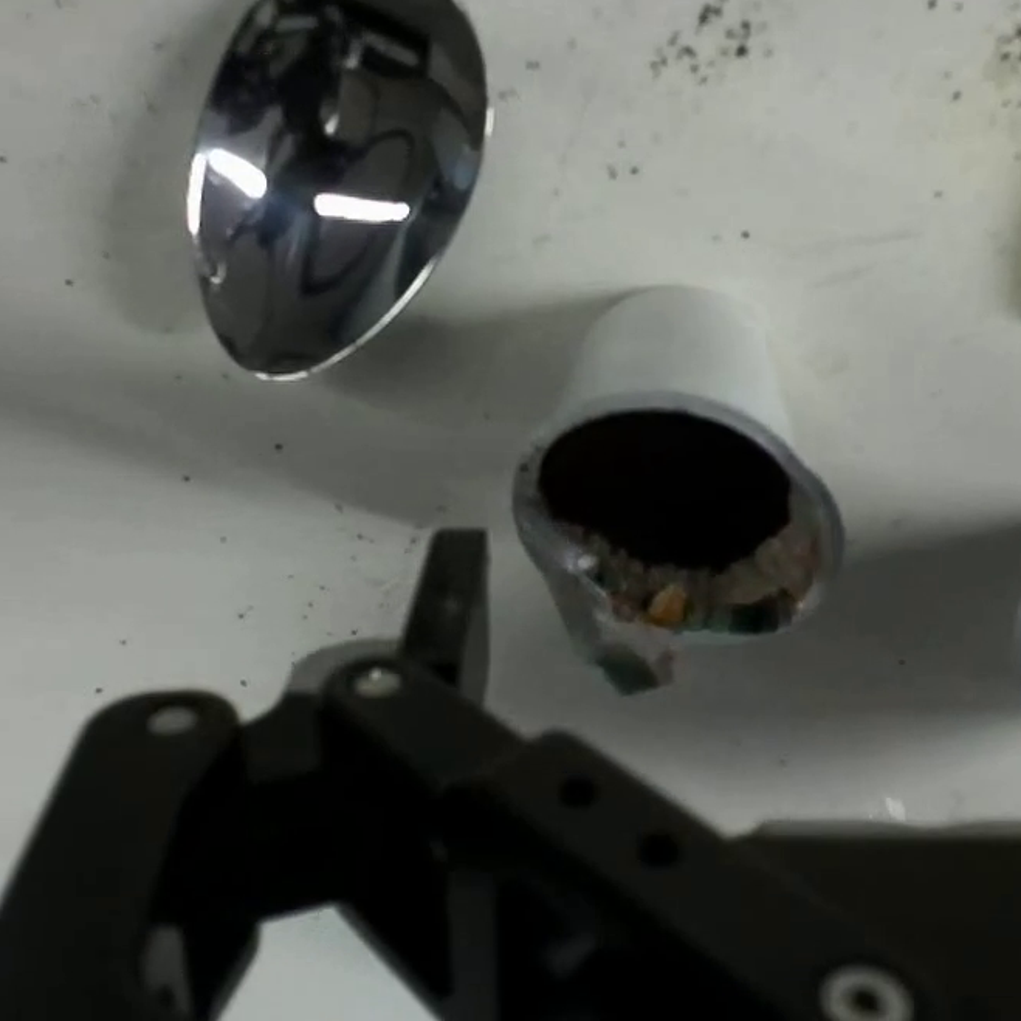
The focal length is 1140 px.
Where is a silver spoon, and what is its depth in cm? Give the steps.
Location: (343, 127)
Opposite edges: (206, 106), (478, 170)
Apparent span = sqrt((478 - 206)^2 + (170 - 106)^2) = 279 px
Physical span: about 3.9 cm
Depth = focal length * physical span / apparent span = 1140 * 3.9 / 279 = 15.9 cm
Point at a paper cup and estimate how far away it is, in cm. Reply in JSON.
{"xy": [673, 507], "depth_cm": 19.1}
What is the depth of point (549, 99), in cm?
18.0
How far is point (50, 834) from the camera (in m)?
0.092
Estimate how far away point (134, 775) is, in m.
0.099
